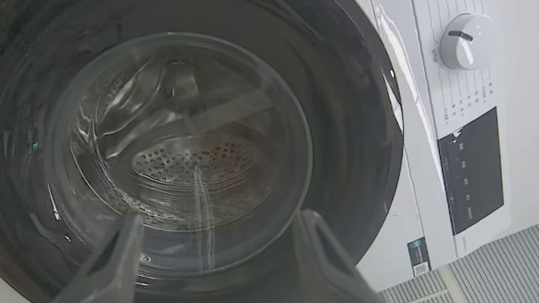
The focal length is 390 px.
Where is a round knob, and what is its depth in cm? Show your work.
Position in the image: (470, 32)
Edge pixels: (468, 14), (468, 69)
Size in the image = 69 - 14 = 55 px
Real size ≈ 5.6 cm
Depth = focal length · real size / size in the image = 390 · 5.6 / 55 = 39.7 cm
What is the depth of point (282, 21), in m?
0.356
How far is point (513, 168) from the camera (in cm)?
53.4
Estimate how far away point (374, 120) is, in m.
0.399
